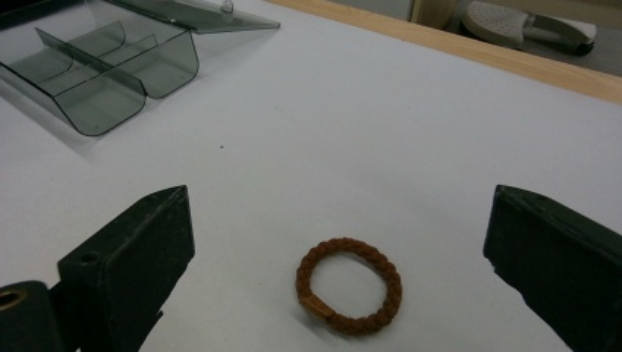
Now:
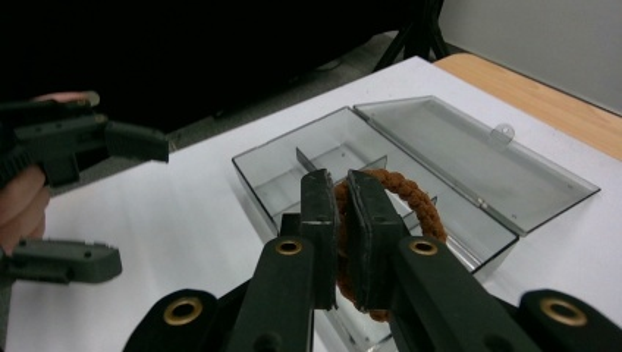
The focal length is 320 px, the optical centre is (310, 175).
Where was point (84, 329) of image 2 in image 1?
out of view
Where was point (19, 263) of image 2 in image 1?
out of view
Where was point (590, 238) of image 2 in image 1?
[268, 48]
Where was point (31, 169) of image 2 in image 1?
out of view
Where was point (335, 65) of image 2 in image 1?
hidden
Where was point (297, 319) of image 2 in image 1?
on the gripper
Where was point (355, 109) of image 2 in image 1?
out of view
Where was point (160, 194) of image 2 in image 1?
out of view
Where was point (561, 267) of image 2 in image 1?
[245, 64]
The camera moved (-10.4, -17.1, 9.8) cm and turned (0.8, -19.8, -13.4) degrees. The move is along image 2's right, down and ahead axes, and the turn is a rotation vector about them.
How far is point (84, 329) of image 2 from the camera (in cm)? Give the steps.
Same point in image 1: out of view, so can't triangulate
Depth by eye: about 23.0 cm
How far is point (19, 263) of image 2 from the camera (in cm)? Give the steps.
Same point in image 1: out of view, so can't triangulate
Depth by eye: about 14.0 cm
